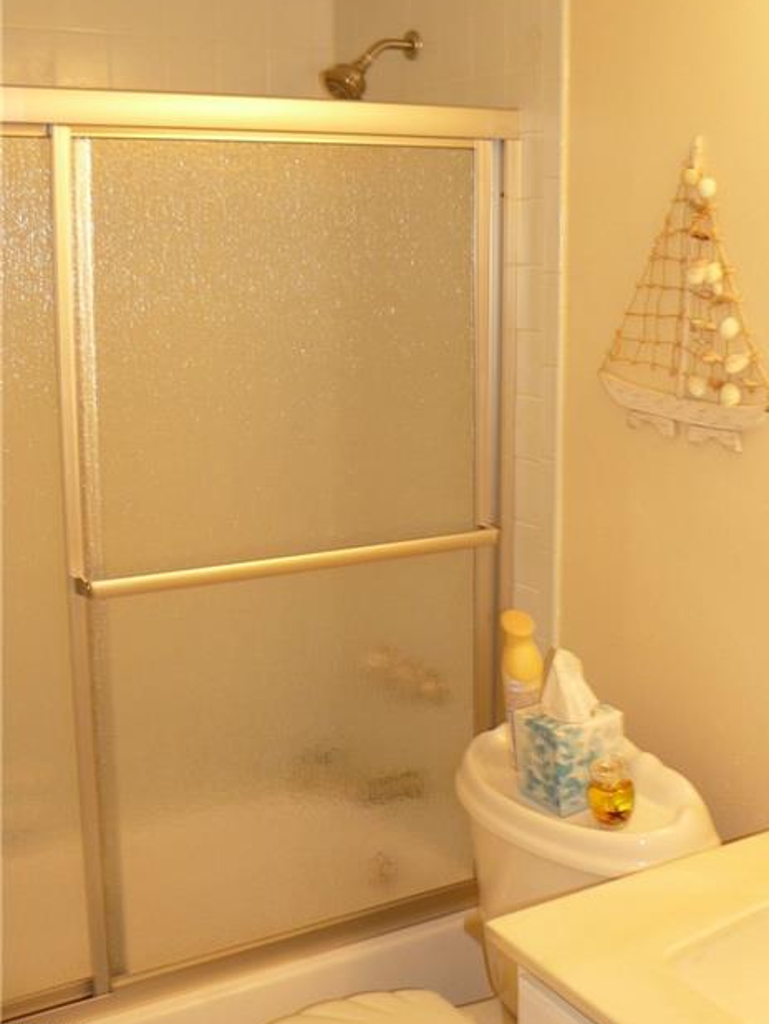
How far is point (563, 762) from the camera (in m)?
1.893
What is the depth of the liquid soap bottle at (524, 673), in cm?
202.8
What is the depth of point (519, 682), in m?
2.000
